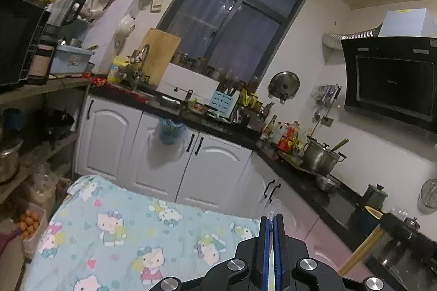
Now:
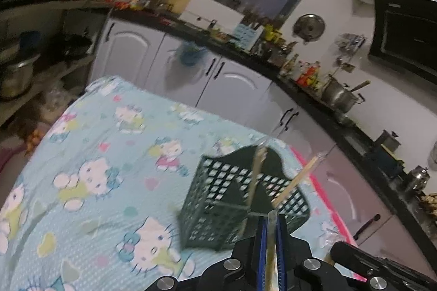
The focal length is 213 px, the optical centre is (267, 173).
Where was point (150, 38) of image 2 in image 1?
[128, 116]
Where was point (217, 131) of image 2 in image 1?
[196, 229]
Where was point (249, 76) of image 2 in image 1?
[229, 149]
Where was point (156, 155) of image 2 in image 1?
[139, 269]
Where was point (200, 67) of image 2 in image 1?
[180, 144]
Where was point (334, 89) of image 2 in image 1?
[314, 151]
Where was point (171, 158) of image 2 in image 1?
[154, 270]
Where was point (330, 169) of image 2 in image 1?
[316, 242]
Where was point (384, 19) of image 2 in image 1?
[356, 65]
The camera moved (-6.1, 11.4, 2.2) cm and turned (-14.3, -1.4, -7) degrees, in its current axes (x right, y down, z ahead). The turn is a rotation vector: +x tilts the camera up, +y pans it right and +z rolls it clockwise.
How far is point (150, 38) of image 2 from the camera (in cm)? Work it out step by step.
Same point in image 1: (128, 116)
Lens distortion: too large to triangulate
Estimated depth ≈ 95.8 cm
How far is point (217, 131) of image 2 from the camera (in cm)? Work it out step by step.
Same point in image 1: (196, 229)
Lens distortion: too large to triangulate
Estimated depth ≈ 61.5 cm
